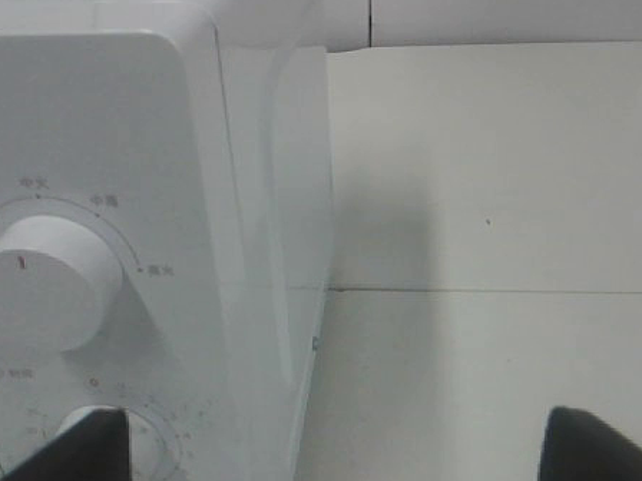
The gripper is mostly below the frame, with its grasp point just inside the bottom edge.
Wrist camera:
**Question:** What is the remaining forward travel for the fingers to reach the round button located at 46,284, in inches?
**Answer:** 3in from the fingertips.

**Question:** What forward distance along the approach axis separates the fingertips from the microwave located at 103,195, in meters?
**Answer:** Still 0.09m.

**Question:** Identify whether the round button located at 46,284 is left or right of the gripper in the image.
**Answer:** Left, no doubt.

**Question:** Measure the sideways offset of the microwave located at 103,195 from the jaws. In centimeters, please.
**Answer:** Should be 6cm to the left.

